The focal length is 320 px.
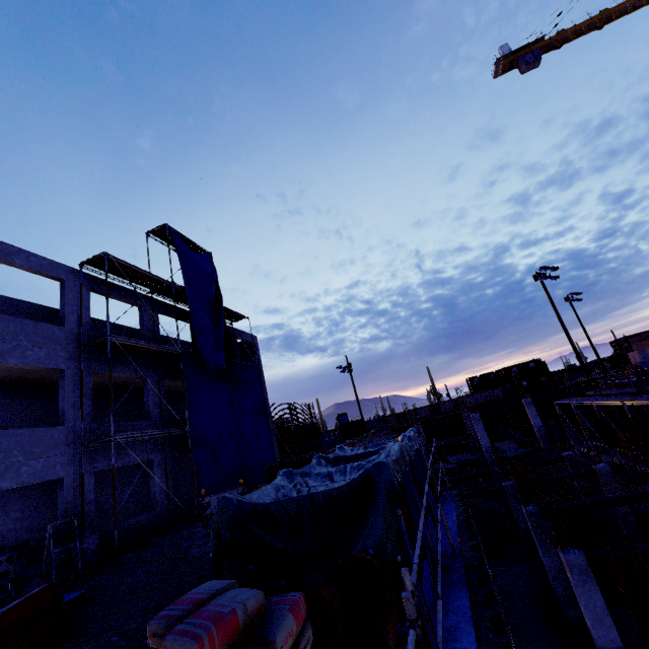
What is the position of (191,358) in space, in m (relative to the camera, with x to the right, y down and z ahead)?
(-7.15, 1.82, 17.39)

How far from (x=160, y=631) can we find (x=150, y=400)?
15.9 m

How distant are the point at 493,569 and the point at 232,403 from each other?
17.4 metres

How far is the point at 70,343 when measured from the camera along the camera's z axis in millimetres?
13383

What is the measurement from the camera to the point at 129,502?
17703 millimetres

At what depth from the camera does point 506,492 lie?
773 inches

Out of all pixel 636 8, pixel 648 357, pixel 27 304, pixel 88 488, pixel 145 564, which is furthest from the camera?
pixel 636 8

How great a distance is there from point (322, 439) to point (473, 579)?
2543 centimetres

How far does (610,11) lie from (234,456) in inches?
2879

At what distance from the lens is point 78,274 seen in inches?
580

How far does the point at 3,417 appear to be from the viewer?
13797 mm

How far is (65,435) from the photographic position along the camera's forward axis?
39.7 feet

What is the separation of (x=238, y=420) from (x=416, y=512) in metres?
16.2

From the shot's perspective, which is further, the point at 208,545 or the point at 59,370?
the point at 59,370

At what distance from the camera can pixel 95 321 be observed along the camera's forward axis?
1930cm

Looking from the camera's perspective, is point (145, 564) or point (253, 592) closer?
point (253, 592)

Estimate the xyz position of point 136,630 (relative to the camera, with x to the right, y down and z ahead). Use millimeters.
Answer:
(-3005, 4884, 5184)

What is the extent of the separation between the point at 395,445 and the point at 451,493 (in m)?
4.65

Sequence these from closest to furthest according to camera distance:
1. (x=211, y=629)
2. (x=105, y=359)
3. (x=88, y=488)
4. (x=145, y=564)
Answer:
1. (x=211, y=629)
2. (x=145, y=564)
3. (x=88, y=488)
4. (x=105, y=359)

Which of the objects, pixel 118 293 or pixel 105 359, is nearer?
pixel 105 359

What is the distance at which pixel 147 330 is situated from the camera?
17516mm

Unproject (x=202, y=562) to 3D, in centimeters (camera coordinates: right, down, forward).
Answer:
(-304, 591, 806)

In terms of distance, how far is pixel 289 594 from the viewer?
2.71 m
